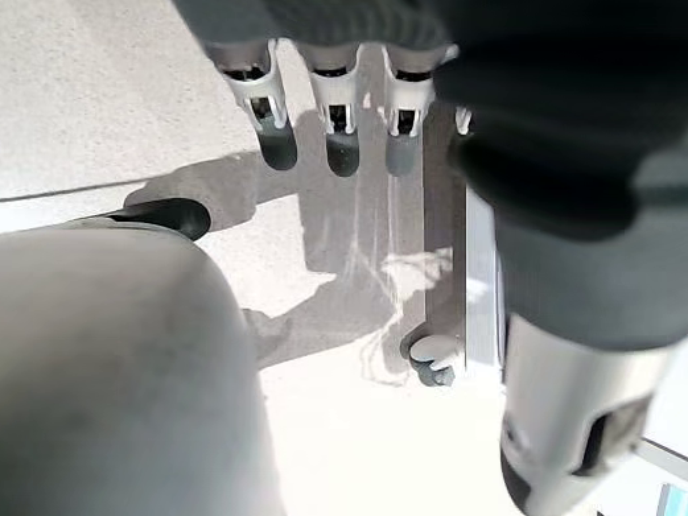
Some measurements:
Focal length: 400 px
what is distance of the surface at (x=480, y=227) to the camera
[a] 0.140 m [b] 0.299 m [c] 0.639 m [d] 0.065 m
c
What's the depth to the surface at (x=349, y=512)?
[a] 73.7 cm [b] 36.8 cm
a
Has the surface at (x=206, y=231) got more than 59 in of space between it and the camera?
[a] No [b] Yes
a
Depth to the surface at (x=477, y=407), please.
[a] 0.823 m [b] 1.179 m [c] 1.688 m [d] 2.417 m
a
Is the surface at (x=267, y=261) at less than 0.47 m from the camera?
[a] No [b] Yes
a
